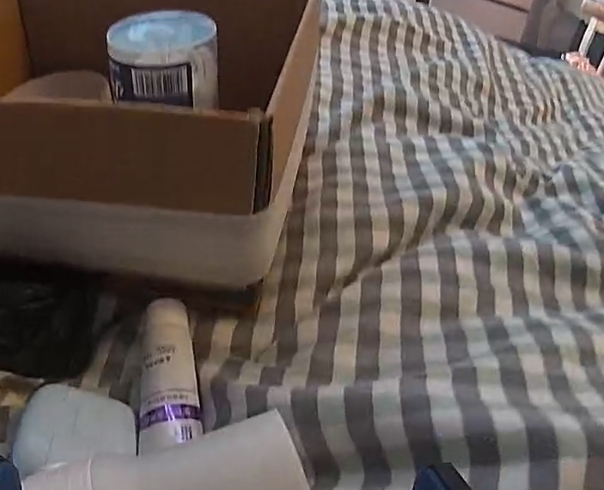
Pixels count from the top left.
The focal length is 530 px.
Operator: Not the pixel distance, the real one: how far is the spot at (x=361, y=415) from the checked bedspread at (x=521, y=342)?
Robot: 8.0 cm
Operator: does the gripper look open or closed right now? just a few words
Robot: open, jaws apart
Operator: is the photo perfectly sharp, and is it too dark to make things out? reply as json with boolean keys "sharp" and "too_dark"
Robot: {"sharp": false, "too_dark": false}
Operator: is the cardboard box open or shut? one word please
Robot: open
